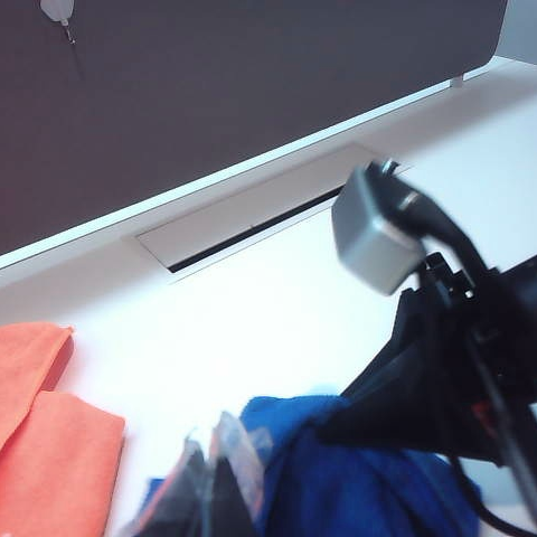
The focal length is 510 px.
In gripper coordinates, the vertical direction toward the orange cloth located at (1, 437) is down.
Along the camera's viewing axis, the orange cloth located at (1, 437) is 37 centimeters out.
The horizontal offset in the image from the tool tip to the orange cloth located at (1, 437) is 18 centimeters to the left.
